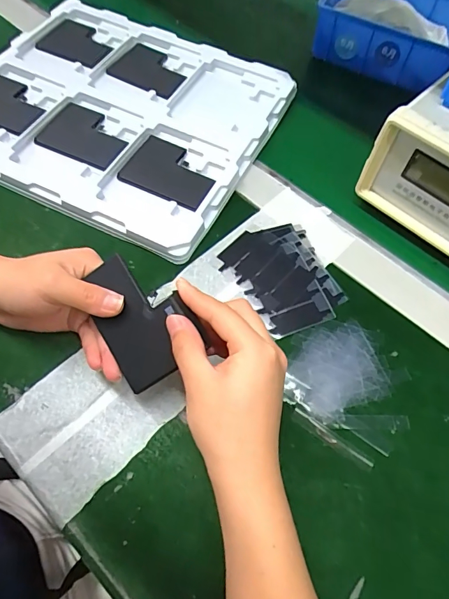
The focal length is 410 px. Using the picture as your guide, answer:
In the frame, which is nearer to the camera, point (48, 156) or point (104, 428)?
point (104, 428)

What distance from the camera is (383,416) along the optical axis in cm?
31.6

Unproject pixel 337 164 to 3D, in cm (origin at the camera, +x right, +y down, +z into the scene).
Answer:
(13.5, -16.2, 49.7)

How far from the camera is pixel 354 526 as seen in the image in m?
0.28

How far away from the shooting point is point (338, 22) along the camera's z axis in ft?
1.60

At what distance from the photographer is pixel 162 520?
275mm

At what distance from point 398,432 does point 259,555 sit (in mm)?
154

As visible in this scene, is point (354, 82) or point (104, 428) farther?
point (354, 82)

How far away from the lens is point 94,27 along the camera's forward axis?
20.05 inches

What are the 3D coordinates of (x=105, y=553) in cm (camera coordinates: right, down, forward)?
(-7.6, 16.1, 26.3)

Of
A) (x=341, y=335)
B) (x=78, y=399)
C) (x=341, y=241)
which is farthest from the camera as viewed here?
(x=341, y=241)

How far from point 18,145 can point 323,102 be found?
0.37 meters

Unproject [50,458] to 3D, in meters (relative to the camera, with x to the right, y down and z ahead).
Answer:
(-0.121, 0.110, 0.288)

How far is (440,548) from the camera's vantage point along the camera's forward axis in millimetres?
276

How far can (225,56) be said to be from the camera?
19.21 inches

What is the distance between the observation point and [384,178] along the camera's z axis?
38.7 centimetres

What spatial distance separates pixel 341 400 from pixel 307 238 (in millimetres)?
156

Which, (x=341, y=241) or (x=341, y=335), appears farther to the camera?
(x=341, y=241)

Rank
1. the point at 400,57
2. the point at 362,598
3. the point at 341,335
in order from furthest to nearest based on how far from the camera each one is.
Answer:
the point at 400,57
the point at 341,335
the point at 362,598

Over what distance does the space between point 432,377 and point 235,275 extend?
0.18 m

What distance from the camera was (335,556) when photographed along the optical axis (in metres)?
0.27

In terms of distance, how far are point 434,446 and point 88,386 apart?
263 mm

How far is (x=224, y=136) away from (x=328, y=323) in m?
0.22
